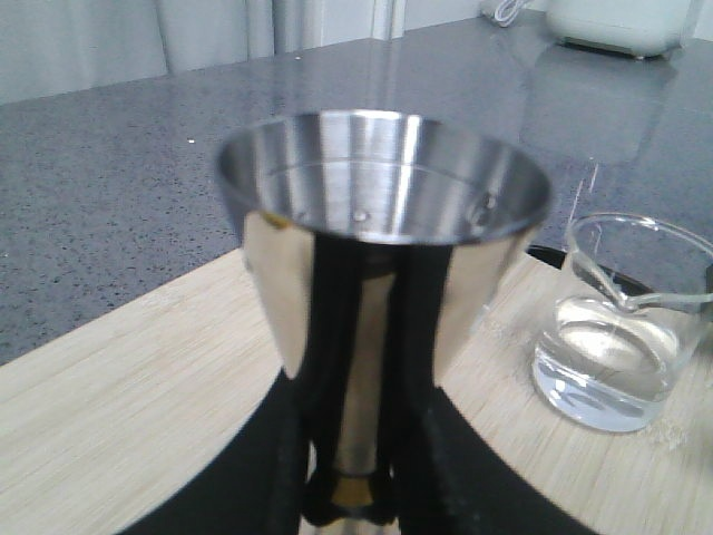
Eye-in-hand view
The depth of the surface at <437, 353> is 7.6 centimeters.
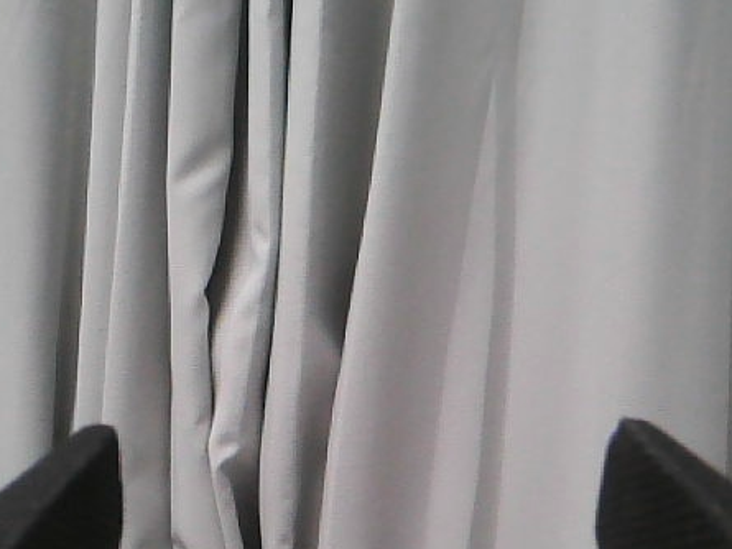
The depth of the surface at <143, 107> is 61.6 centimeters.
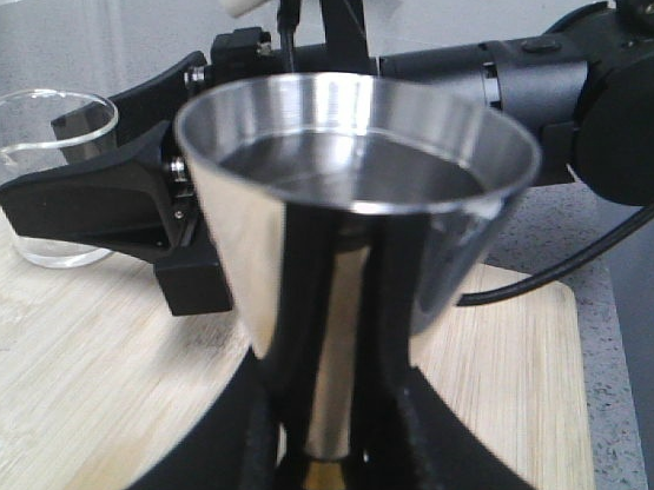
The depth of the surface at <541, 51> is 19.9 centimeters.
